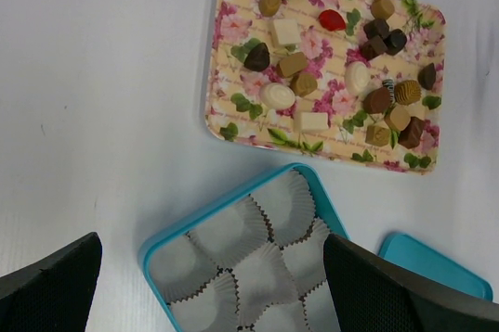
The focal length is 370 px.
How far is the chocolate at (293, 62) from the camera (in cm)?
40.6
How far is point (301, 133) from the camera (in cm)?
40.0
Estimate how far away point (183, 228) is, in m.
0.318
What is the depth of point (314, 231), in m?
0.374
